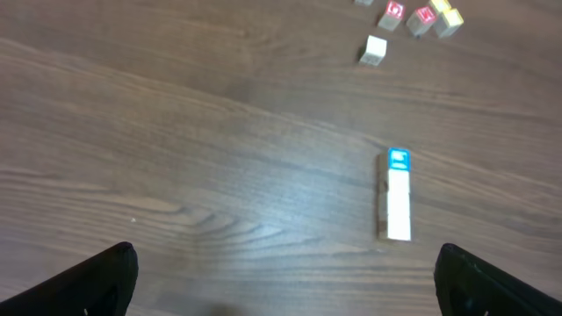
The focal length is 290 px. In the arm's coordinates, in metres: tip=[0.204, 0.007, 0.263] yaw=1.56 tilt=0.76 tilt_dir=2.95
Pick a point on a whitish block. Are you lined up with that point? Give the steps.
Whitish block: at (375, 47)
Where the gripper would land if lowered vertically: (243, 248)
Offset right in the image ≈ 0.185 m
Offset up in the image ≈ 0.294 m
Image right, in the arm's axes = (cos(yaw), sin(yaw)) = (cos(1.56), sin(1.56)) = (0.011, 1.000)
Image up, in the arm's axes = (-sin(yaw), cos(yaw)) = (-1.000, 0.011)
Move = offset right * image right + offset up * image up = 0.185 * (0.011, 1.000) + 0.294 * (-1.000, 0.011) = (-0.292, 0.188) m
New position = tip + move = (0.204, 0.007) + (-0.292, 0.188) = (-0.088, 0.195) m
Length of the move = sqrt((-0.292)^2 + 0.188^2) = 0.347 m
Lined up (within 0.02 m)? 0.347 >= 0.02, so no
